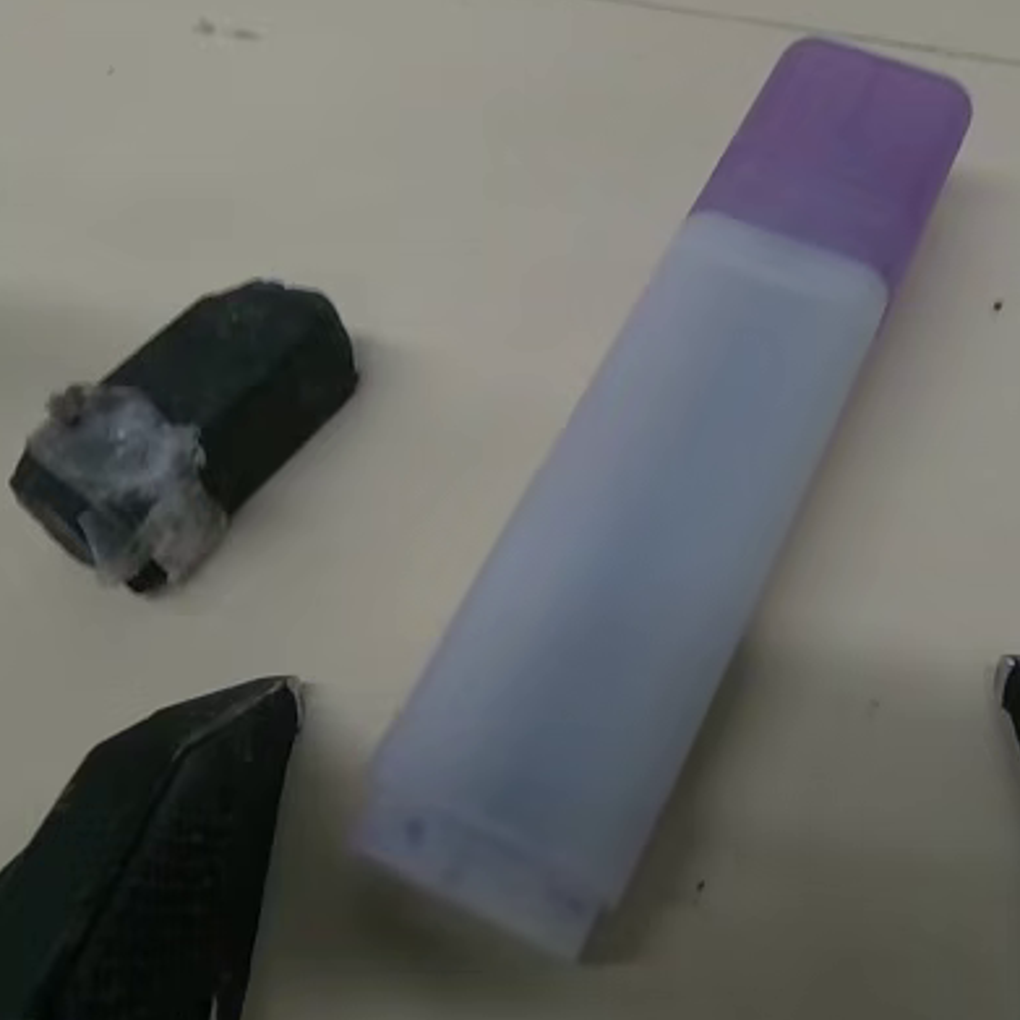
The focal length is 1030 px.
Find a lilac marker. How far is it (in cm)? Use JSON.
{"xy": [632, 556], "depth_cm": 9.6}
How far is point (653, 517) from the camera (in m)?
0.098
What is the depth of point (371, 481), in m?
0.122
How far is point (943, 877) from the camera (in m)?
0.100
